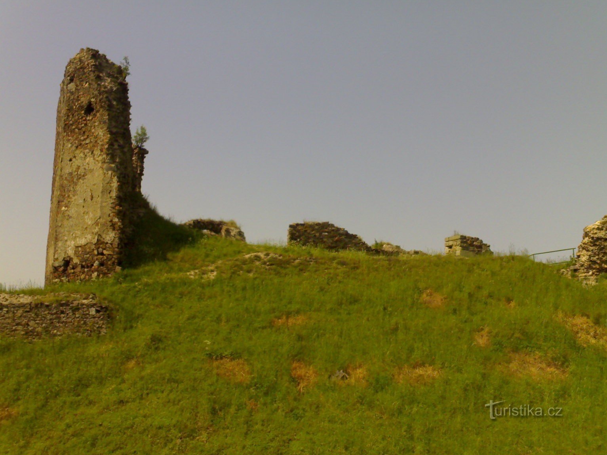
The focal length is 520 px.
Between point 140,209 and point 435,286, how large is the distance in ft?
33.8

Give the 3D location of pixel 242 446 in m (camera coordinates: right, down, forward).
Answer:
(-1.17, 4.19, 9.86)

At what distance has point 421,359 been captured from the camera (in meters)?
12.4

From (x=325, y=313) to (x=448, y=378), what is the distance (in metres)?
3.84

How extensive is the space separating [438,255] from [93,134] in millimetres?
12533

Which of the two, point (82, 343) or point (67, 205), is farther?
point (67, 205)

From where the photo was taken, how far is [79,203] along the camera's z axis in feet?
55.5

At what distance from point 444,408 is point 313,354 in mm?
3304

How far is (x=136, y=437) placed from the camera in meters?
10.0

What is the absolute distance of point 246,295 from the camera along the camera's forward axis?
1499 centimetres

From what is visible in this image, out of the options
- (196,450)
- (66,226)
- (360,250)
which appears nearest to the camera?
(196,450)

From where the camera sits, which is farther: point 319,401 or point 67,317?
point 67,317

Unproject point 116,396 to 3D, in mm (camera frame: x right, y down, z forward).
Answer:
(-4052, 3652, 11160)

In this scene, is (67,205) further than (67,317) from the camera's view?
Yes

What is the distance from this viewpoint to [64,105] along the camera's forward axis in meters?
18.5

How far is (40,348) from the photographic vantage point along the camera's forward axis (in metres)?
12.7

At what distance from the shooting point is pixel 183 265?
16.4m

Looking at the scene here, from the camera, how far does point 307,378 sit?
1187 cm

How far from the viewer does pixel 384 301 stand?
14.8 m

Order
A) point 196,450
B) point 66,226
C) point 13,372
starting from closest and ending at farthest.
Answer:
point 196,450, point 13,372, point 66,226

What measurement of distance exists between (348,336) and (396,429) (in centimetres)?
330

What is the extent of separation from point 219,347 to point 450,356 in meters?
5.64

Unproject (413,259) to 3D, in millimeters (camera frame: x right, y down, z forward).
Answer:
(3767, 1111, 17600)
